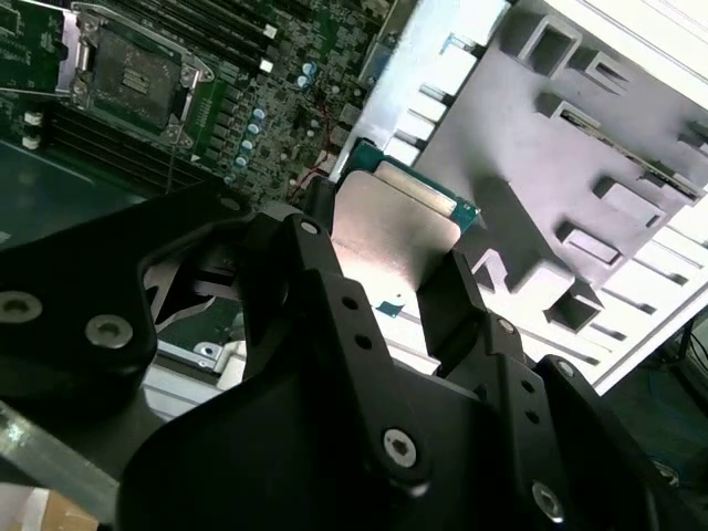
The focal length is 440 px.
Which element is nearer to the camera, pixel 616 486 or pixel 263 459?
pixel 263 459

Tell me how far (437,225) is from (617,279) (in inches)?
14.02

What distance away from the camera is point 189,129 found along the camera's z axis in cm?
33.9

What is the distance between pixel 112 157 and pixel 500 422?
0.367 meters

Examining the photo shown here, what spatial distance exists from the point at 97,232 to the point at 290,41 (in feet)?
0.879

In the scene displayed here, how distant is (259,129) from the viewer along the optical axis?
33.4 centimetres

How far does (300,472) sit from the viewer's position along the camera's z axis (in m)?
0.061

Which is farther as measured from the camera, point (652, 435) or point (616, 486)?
point (652, 435)

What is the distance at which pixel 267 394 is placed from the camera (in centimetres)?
7.0

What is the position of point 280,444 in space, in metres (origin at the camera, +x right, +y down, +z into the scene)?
(-0.011, 0.027, 0.064)

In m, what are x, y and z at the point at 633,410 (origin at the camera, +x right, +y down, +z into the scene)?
(1.080, 0.573, 1.667)

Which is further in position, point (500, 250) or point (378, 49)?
point (500, 250)

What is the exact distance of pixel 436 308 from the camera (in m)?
0.143

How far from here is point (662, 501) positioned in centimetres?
7.9

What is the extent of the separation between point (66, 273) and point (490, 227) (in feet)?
1.010

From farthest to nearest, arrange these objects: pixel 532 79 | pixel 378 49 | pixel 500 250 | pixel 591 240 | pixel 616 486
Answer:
pixel 591 240
pixel 532 79
pixel 500 250
pixel 378 49
pixel 616 486

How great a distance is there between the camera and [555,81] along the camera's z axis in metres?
0.323

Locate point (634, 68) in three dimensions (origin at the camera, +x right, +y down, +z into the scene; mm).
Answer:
(205, -141, 316)

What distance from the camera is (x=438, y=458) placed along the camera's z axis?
0.071 meters

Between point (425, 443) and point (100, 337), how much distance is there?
0.050 meters

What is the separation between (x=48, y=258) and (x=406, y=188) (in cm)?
9.8

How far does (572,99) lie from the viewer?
0.328 m

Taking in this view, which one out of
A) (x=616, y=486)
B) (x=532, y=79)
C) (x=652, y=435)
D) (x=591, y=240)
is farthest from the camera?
(x=652, y=435)
